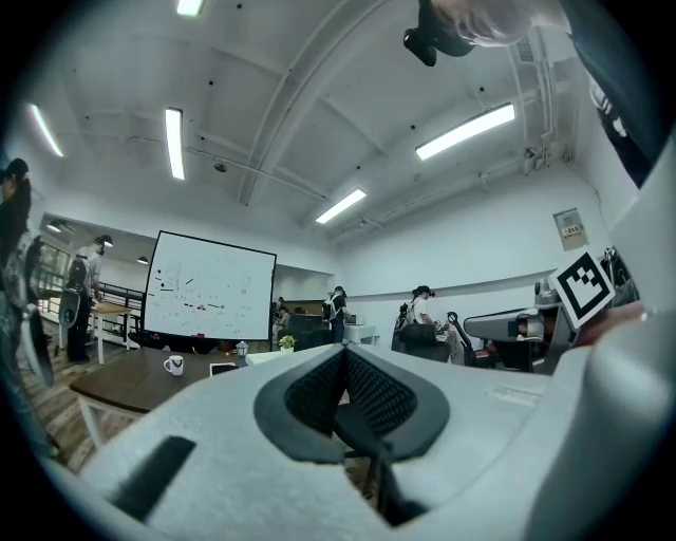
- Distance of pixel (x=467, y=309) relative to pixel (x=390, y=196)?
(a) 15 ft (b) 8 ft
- b
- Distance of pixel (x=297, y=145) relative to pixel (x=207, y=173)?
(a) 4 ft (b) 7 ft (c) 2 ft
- b
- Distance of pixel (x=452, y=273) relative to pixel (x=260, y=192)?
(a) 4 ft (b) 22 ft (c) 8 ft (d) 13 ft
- d
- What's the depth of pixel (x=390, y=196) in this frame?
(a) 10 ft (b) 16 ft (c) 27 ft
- a
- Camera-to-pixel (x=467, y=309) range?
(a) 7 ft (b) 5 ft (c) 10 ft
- a
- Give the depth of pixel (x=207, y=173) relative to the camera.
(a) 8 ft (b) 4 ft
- a
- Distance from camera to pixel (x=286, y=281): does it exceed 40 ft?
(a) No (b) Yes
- a
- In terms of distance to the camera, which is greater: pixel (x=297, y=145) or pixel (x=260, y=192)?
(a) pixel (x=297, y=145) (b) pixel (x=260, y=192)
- b
